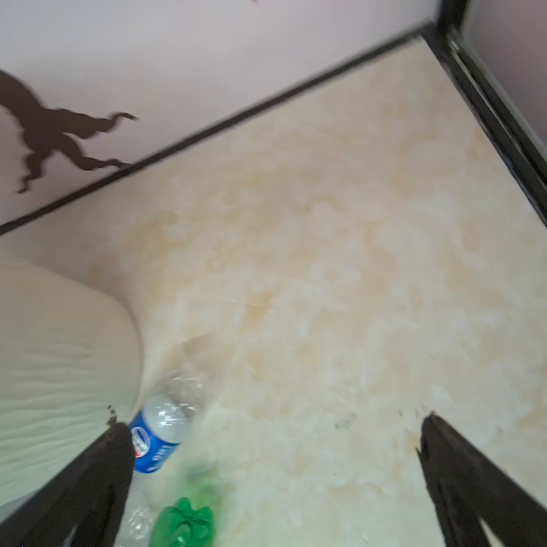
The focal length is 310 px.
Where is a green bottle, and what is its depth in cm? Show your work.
Position in the image: (183, 527)
Endpoints: (155, 522), (213, 522)
Apparent size = 213 − 155 = 58 px
Actual size ≈ 5.5 cm
Depth = focal length × actual size / apparent size = 310 × 5.5 / 58 = 29.4 cm
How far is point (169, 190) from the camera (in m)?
0.474
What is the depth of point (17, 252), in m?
0.526
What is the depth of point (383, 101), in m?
0.419
